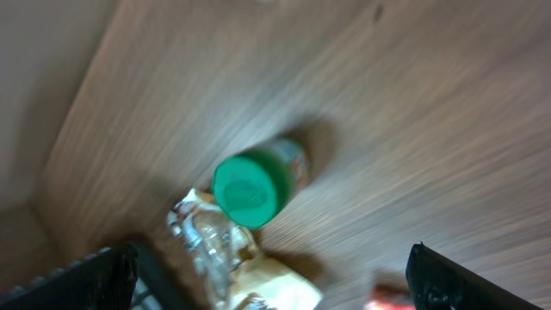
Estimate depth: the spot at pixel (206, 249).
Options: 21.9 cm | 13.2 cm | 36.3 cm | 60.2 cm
36.3 cm

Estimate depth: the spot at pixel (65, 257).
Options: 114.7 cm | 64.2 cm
64.2 cm

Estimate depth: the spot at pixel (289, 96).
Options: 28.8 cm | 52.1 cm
28.8 cm

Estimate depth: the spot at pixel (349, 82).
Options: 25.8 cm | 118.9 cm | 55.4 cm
25.8 cm

